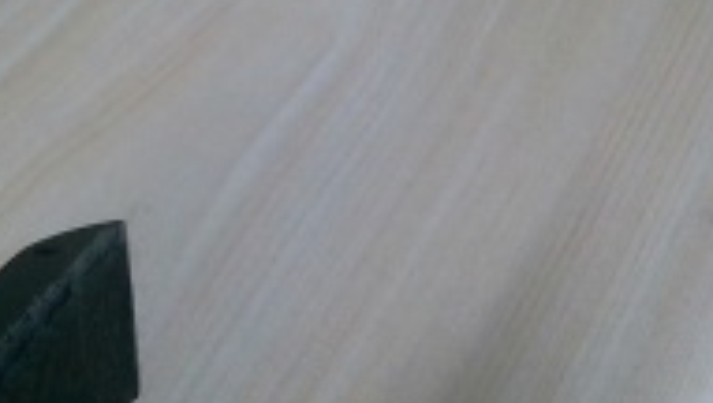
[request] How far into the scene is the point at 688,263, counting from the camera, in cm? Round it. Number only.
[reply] 17
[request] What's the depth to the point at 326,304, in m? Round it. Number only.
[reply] 0.17
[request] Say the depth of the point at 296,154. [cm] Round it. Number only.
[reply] 18
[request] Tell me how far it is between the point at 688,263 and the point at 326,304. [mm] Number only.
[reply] 78
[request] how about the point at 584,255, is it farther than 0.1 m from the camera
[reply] yes
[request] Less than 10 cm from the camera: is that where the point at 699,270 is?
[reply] no
